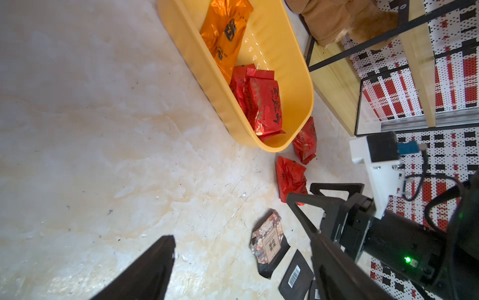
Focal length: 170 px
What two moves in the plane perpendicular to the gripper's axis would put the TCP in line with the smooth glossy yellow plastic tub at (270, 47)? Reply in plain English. You'd move 1.9 inches right and 4.0 inches up.
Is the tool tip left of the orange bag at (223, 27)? no
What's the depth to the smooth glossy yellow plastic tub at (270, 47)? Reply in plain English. It's roughly 11.3 inches from the lens.
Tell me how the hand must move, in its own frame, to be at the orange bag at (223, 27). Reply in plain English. The gripper should go 1.0 inches left, 4.9 inches up and 8.8 inches forward.
